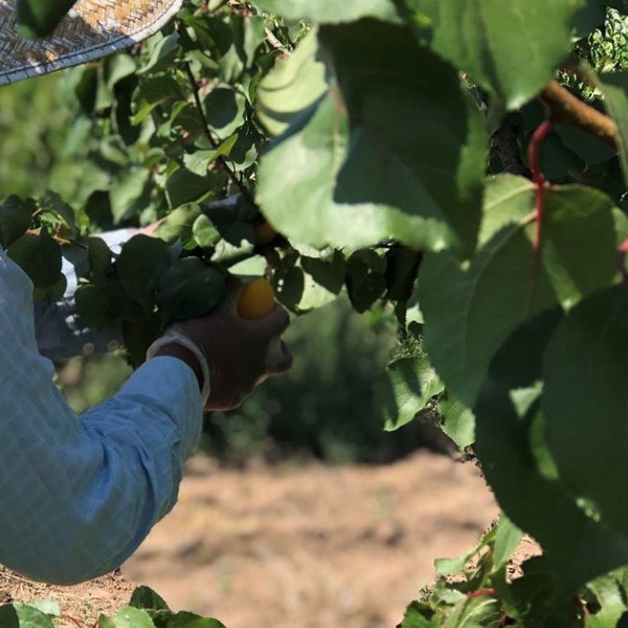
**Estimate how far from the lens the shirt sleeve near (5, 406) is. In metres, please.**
~1.896 metres

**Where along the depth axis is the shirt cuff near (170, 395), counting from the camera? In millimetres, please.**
~2147 millimetres

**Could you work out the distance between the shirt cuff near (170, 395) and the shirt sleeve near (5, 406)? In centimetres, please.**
~28.7 centimetres

